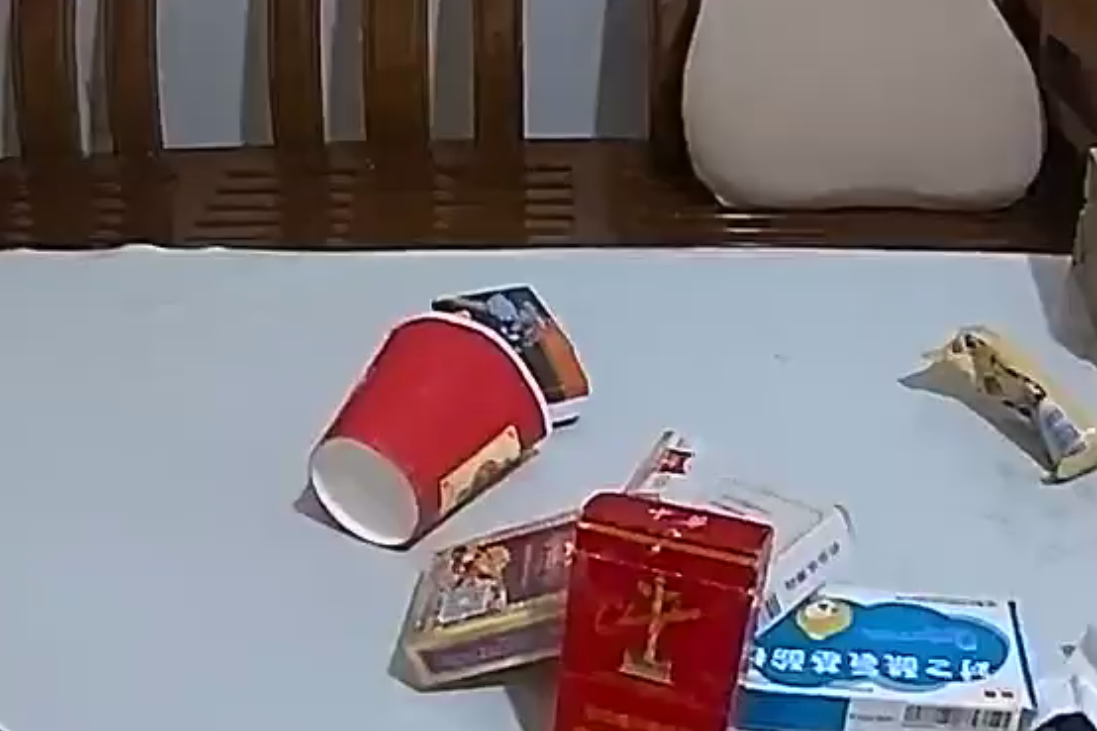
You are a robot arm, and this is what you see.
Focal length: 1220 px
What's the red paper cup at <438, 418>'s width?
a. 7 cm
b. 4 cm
a
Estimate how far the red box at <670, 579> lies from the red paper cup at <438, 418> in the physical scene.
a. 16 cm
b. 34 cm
a
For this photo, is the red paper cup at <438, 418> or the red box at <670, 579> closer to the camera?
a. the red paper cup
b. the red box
b
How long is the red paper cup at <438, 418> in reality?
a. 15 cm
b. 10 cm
b
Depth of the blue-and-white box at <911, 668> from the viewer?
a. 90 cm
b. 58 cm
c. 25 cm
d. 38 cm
d
